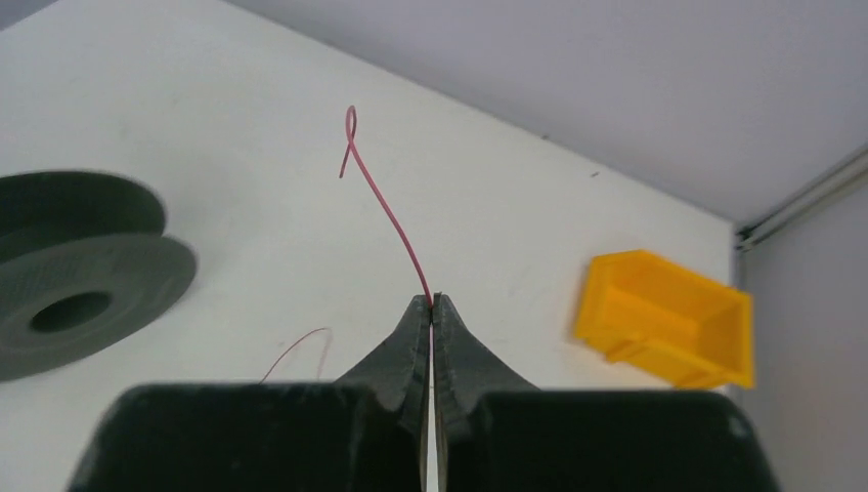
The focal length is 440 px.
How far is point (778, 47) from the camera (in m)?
0.473
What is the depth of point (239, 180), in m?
0.559
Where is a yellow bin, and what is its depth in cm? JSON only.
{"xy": [664, 320], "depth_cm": 57.1}
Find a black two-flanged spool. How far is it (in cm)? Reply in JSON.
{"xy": [97, 274], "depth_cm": 33.6}
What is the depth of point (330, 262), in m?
0.524
